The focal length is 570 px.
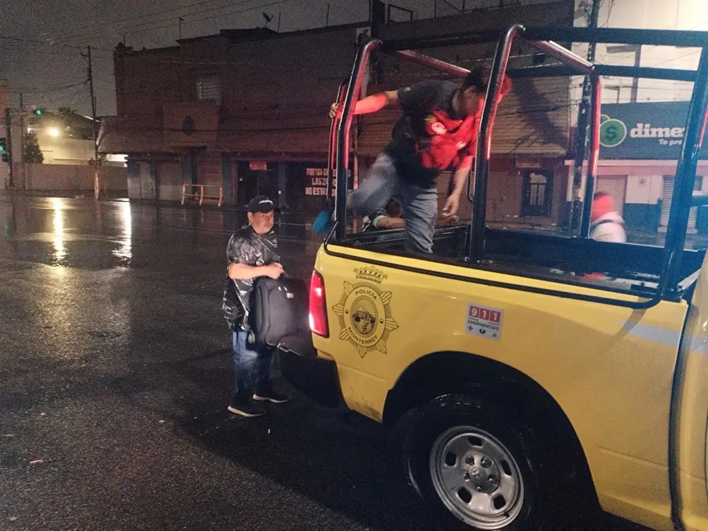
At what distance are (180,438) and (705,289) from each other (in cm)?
339

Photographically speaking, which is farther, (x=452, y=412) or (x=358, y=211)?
(x=358, y=211)

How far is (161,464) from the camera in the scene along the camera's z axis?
3.66 metres

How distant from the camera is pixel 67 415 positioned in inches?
173

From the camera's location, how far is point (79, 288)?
877 centimetres

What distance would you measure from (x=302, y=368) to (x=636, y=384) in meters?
1.86

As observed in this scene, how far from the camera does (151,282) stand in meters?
9.34

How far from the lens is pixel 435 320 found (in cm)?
277

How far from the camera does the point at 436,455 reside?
2.95 meters

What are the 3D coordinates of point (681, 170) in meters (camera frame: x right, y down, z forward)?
(1.31, -0.38, 2.27)

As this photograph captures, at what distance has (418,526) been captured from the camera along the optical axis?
3.05 meters

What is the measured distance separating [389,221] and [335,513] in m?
3.21

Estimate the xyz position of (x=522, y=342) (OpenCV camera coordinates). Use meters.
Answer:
(0.75, 0.34, 2.51)

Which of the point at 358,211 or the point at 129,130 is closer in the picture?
the point at 358,211

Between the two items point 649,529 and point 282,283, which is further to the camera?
point 282,283

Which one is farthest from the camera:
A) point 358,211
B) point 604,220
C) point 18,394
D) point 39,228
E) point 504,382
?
point 39,228

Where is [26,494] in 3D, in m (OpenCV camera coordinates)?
(-1.91, 1.33, 3.29)

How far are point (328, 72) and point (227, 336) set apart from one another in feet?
83.6

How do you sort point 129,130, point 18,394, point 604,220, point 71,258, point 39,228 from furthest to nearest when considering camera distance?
point 129,130 → point 39,228 → point 71,258 → point 604,220 → point 18,394

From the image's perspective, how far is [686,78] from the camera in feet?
11.0

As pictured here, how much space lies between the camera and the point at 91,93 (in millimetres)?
36406

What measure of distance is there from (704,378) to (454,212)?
2.21 meters

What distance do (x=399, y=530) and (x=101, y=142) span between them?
131ft
